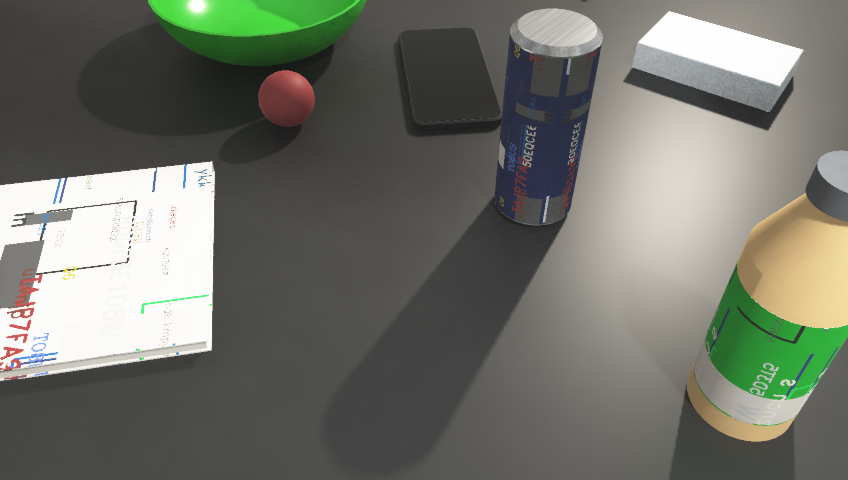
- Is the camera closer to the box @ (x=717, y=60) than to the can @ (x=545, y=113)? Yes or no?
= No.
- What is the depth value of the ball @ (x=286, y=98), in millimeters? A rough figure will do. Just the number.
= 544
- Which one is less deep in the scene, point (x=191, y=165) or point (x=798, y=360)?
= point (x=798, y=360)
